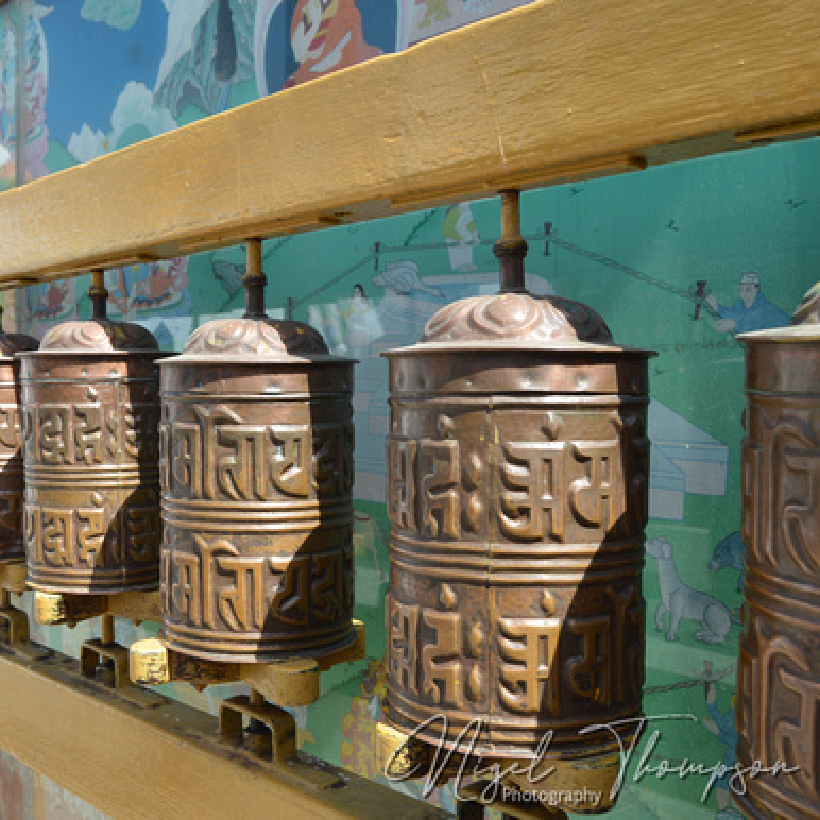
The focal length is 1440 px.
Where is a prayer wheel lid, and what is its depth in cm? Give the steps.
Location: (517, 326)
Opposite edges: (385, 351), (651, 351)
Span in pixels = 651 - 385 = 266 px
Physical span ≈ 17.7 cm
Depth = focal length * physical span / span in pixels = 1440 * 17.7 / 266 = 95.8 cm
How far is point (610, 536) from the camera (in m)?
0.955
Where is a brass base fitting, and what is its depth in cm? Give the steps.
Location: (251, 674)
Opposite edges: (132, 668), (360, 659)
Span in pixels = sqrt((360 - 132)^2 + (668 - 659)^2) = 228 px
Physical span ≈ 17.8 cm
Depth = focal length * physical span / span in pixels = 1440 * 17.8 / 228 = 112.4 cm
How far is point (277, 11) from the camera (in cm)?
150.0
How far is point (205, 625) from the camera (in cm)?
108.8
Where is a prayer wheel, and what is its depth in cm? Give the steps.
Location: (519, 532)
Opposite edges: (506, 200), (523, 787)
Span in pixels = sqrt((523 - 506)^2 + (787 - 200)^2) = 587 px
Physical span ≈ 38.9 cm
Depth = focal length * physical span / span in pixels = 1440 * 38.9 / 587 = 95.4 cm
